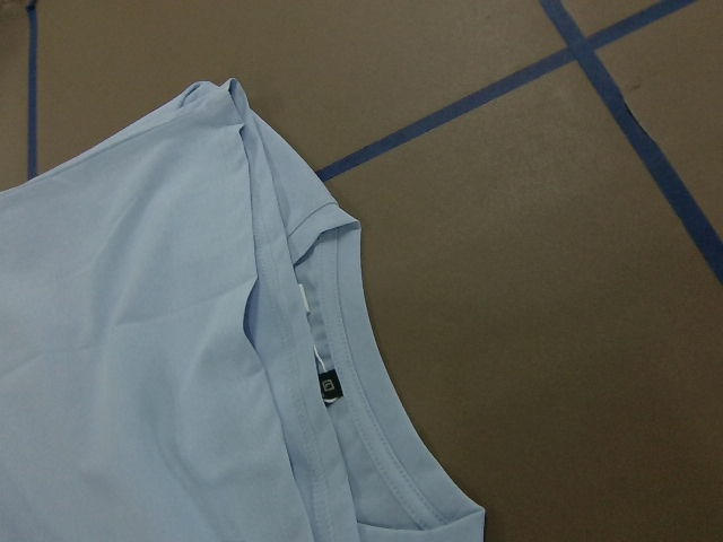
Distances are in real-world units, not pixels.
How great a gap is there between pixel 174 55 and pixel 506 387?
35.5 centimetres

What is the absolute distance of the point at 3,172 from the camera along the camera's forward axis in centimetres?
44.3

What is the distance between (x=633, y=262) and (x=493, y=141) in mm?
97

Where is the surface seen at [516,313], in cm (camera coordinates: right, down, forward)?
(7.4, 2.1, 25.2)

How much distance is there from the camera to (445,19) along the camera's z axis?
1.077 ft

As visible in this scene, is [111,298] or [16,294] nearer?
[111,298]

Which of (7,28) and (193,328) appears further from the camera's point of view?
(7,28)

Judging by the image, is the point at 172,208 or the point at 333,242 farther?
the point at 172,208

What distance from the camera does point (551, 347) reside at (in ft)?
0.792

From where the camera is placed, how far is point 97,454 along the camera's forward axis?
307mm

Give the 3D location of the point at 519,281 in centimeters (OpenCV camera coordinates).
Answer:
(7.7, 0.6, 25.7)

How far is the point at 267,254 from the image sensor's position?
0.312m

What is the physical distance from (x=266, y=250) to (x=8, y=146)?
30.3 centimetres

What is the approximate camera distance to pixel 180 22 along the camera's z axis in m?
0.425

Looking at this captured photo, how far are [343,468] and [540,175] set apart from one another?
17.8 cm

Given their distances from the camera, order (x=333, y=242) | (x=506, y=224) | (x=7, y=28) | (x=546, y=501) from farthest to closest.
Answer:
1. (x=7, y=28)
2. (x=333, y=242)
3. (x=506, y=224)
4. (x=546, y=501)

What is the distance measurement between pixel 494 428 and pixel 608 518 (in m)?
0.056

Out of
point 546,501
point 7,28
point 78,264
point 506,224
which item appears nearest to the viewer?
point 546,501

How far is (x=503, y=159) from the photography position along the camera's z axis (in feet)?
0.923

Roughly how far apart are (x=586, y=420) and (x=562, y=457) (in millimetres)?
19

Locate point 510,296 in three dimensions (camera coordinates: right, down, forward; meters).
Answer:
(0.072, 0.013, 0.256)

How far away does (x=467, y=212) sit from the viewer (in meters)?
0.279

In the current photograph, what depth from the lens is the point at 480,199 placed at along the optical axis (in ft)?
0.913
